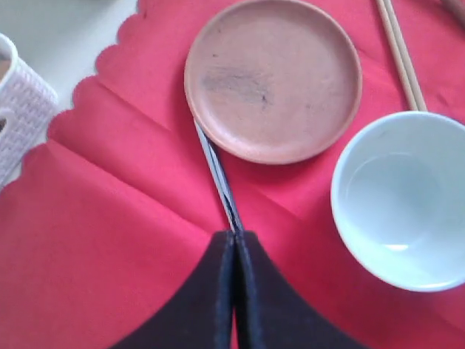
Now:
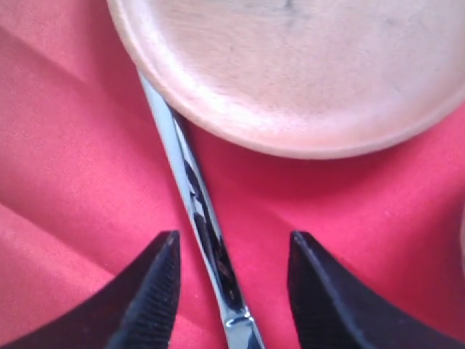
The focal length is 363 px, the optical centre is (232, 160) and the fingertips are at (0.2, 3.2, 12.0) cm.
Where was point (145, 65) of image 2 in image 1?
[201, 124]
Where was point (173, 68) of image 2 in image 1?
[213, 125]
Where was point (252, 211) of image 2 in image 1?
[247, 189]
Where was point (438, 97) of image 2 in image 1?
[326, 138]
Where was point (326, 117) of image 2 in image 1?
[279, 147]
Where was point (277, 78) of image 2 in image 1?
[259, 129]
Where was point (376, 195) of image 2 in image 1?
[304, 181]
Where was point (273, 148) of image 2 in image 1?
[257, 160]
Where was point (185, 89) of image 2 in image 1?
[219, 134]
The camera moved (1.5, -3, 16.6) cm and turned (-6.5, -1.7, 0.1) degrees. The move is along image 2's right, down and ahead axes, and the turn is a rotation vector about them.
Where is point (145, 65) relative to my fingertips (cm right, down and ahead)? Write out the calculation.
Same point in image 1: (201, 124)
Lens distortion: small
Corrected for the turn = (201, 124) rotated by (6.5, 1.7, -0.1) degrees = (211, 82)
Disparity in x = 211 - 145 = 66 px
Pixels from centre = 211 - 232 = -21 px
Depth = (focal length * move right - pixels from centre * move ahead) / disparity = (363 * 1.5 - (-21) * 16.6) / 66 = (544.5 - (-348.6)) / 66 = 893.1 / 66 = 13.5 cm
Right of the camera = (x - centre x) * depth / focal length = (145 - 232) * 13.5 / 363 = -3.2 cm
Down from the camera = (y - centre y) * depth / focal length = (65 - 160) * 13.5 / 363 = -3.5 cm
Offset = (right, down, depth) - fingertips = (-3.2, -3.5, 13.5) - (0.2, 3.2, 12.0) = (-3.4, -6.7, 1.5) cm
Would the fingertips close on that exact spot? no
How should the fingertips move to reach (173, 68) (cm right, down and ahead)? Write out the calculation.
Same point in image 1: (213, 125)
Lens distortion: small
Corrected for the turn = (213, 125) rotated by (6.5, 1.7, -0.1) degrees = (223, 83)
Disparity in x = 223 - 173 = 50 px
Pixels from centre = 223 - 232 = -9 px
Depth = (focal length * move right - pixels from centre * move ahead) / disparity = (363 * 1.5 - (-9) * 16.6) / 50 = (544.5 - (-149.4)) / 50 = 693.9 / 50 = 13.9 cm
Right of the camera = (x - centre x) * depth / focal length = (173 - 232) * 13.9 / 363 = -2.3 cm
Down from the camera = (y - centre y) * depth / focal length = (68 - 160) * 13.9 / 363 = -3.5 cm
Offset = (right, down, depth) - fingertips = (-2.3, -3.5, 13.9) - (0.2, 3.2, 12.0) = (-2.5, -6.7, 1.9) cm
Would the fingertips close on that exact spot? no
